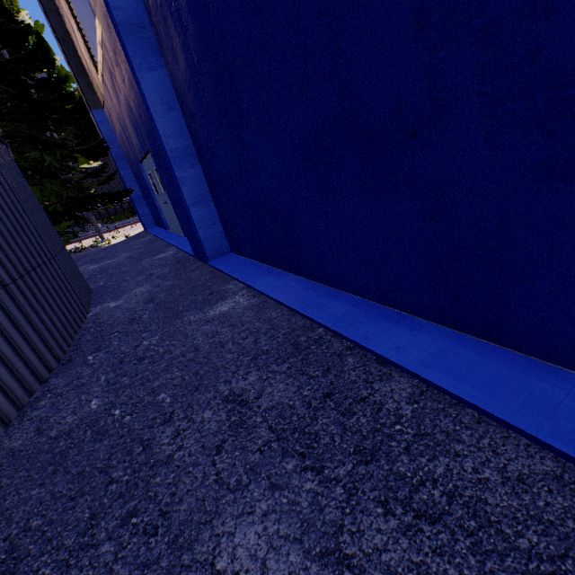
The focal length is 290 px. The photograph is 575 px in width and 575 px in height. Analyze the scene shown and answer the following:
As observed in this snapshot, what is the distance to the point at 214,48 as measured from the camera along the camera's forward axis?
303 centimetres

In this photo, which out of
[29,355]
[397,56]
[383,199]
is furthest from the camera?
[29,355]

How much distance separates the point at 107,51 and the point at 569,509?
10480 millimetres

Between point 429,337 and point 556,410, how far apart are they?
75 centimetres

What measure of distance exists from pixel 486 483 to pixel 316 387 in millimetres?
972

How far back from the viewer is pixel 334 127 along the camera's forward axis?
2.12 metres

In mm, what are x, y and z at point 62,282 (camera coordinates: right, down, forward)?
(-3226, -71, 4121)

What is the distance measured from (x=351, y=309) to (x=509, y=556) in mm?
1778

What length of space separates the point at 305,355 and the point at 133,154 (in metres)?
11.3

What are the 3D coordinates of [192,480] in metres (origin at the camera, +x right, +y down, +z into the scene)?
(-0.51, 1.04, 1.55)

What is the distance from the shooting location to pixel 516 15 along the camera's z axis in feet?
3.71

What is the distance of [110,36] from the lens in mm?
4340

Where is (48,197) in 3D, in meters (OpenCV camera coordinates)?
(-7.29, -2.75, 8.75)

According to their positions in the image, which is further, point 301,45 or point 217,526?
point 301,45

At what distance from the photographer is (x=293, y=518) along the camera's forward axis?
1.26m

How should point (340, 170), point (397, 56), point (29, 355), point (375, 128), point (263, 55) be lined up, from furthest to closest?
point (29, 355) → point (263, 55) → point (340, 170) → point (375, 128) → point (397, 56)

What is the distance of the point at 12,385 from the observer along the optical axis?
2.58 m

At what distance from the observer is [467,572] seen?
3.22ft

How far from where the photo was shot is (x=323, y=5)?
1.79m

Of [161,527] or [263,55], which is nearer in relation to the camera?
[161,527]

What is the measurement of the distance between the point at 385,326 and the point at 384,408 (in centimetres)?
75

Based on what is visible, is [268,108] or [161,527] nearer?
[161,527]

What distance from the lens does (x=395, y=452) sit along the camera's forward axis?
1.41m
